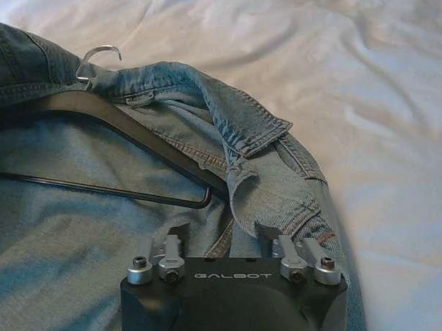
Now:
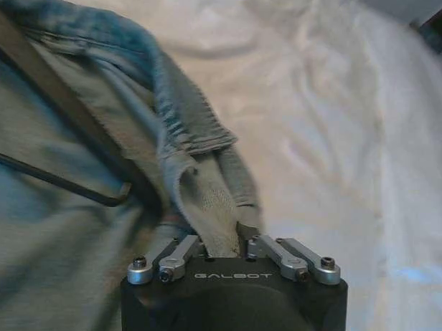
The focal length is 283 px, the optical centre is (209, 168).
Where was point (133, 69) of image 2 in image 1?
[190, 98]
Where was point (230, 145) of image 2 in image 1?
[286, 132]
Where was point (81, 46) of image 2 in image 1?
[150, 96]
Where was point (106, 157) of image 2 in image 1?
[188, 173]
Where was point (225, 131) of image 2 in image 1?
[278, 122]
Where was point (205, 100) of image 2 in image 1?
[254, 102]
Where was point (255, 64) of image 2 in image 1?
[299, 47]
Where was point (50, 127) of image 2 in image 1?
[146, 162]
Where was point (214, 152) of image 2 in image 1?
[272, 144]
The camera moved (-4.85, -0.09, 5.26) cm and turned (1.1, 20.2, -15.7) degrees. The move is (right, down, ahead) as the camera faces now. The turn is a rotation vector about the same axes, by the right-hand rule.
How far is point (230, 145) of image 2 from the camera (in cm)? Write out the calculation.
Same point in image 1: (286, 132)
Lens distortion: small
Corrected for the turn = (286, 132) rotated by (-1.1, -20.2, 15.7) degrees = (191, 147)
Shift in x = 191 − 230 = -39 px
Pixels from centre = 191 − 209 = -18 px
Depth = (focal length × move right − pixels from centre × move ahead) ÷ shift = (283 × (-4.85) − (-18) × 5.26) ÷ (-39) = (-1372.55 − (-94.68)) ÷ (-39) = -1277.87 ÷ (-39) = 32.8 cm
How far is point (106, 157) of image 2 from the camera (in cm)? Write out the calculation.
Same point in image 1: (188, 173)
Lens distortion: small
Corrected for the turn = (188, 173) rotated by (-1.1, -20.2, 15.7) degrees = (80, 158)
Shift in x = 80 − 106 = -26 px
Pixels from centre = 80 − 209 = -129 px
Depth = (focal length × move right − pixels from centre × move ahead) ÷ shift = (283 × (-4.85) − (-129) × 5.26) ÷ (-26) = (-1372.55 − (-678.54)) ÷ (-26) = -694.01 ÷ (-26) = 26.7 cm
